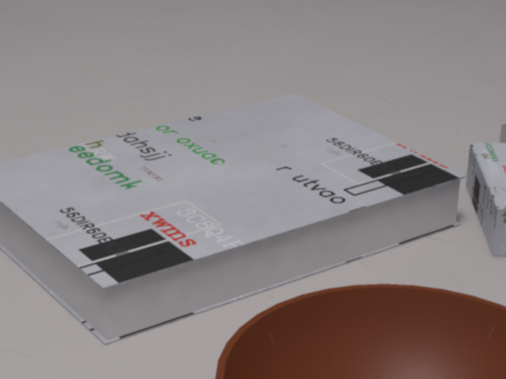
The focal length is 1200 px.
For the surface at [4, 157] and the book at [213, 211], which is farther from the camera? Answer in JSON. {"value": "surface at [4, 157]"}
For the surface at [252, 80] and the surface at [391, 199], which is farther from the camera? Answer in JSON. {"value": "surface at [252, 80]"}
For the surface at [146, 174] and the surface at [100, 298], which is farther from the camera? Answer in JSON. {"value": "surface at [146, 174]"}
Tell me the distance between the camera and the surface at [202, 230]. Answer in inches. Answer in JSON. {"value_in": 22.2}
